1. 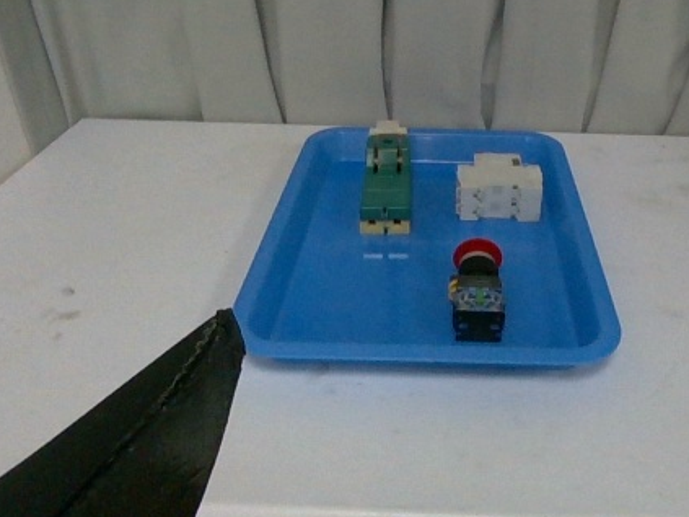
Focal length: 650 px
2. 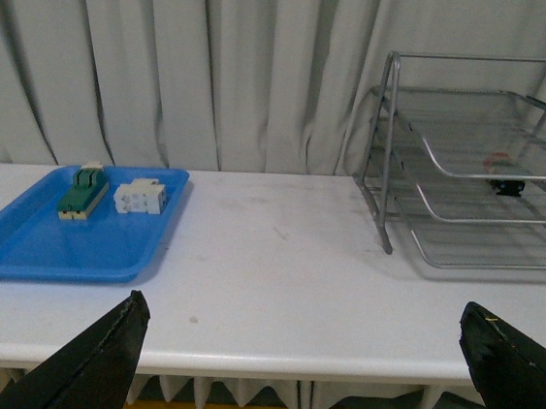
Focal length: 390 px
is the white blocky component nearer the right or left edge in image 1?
right
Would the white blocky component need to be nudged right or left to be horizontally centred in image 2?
right
